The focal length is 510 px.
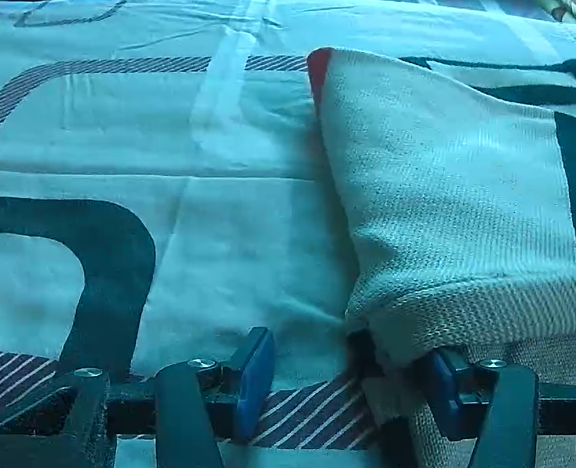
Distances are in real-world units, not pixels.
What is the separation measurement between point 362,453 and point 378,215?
0.254 ft

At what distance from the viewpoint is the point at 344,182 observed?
7.63 inches

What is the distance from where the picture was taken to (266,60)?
0.304 m

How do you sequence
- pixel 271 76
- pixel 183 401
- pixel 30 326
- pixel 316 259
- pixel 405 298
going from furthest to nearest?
1. pixel 271 76
2. pixel 316 259
3. pixel 30 326
4. pixel 405 298
5. pixel 183 401

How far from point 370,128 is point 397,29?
0.592ft

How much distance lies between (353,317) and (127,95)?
192mm

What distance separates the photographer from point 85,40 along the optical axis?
33.8cm

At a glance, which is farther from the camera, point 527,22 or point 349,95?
point 527,22

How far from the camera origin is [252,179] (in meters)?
0.222

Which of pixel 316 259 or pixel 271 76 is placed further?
pixel 271 76

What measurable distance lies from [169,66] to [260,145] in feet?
0.344

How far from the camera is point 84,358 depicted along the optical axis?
0.514 feet

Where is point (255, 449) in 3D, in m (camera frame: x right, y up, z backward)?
(-0.011, -0.063, -0.142)

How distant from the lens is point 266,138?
0.245m

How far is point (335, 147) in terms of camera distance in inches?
8.26

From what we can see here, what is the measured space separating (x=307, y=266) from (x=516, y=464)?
0.417 feet

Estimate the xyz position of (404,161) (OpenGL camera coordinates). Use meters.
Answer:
(0.043, 0.027, -0.187)

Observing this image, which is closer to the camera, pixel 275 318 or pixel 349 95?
pixel 275 318

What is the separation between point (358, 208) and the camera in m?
0.178

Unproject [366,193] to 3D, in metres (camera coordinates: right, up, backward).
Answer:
(0.028, 0.014, -0.179)

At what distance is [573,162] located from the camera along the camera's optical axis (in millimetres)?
187

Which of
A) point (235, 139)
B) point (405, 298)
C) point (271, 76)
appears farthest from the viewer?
point (271, 76)

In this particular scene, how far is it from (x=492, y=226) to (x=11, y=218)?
0.641 feet
